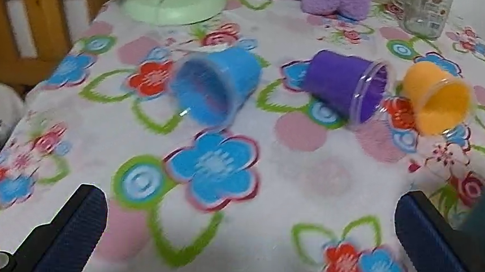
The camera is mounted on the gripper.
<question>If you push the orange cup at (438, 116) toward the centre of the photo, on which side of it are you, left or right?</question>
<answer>right</answer>
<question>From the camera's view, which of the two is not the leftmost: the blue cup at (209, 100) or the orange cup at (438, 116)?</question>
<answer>the orange cup</answer>
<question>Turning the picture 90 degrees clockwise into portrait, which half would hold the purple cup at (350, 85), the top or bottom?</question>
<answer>bottom</answer>
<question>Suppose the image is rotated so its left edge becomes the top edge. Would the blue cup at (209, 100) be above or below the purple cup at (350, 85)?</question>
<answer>above</answer>
